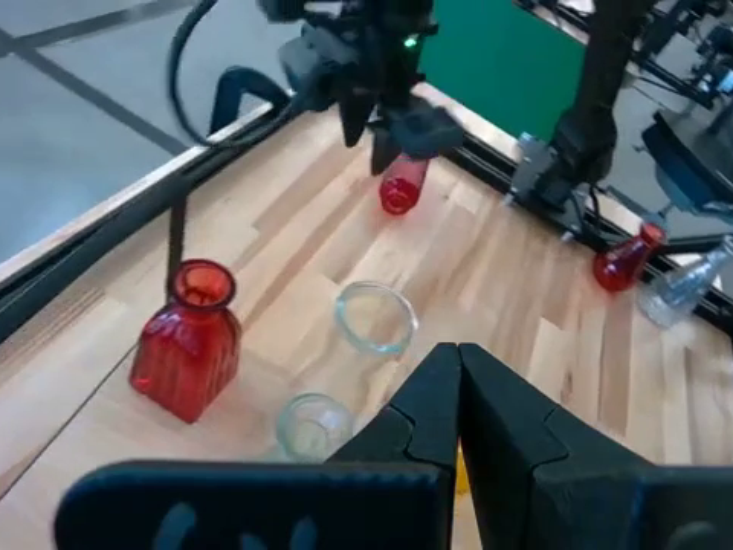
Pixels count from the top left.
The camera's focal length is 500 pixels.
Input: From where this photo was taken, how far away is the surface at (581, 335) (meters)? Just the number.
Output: 0.601
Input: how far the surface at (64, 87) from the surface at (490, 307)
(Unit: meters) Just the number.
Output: 1.847
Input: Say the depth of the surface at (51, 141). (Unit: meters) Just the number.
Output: 1.641
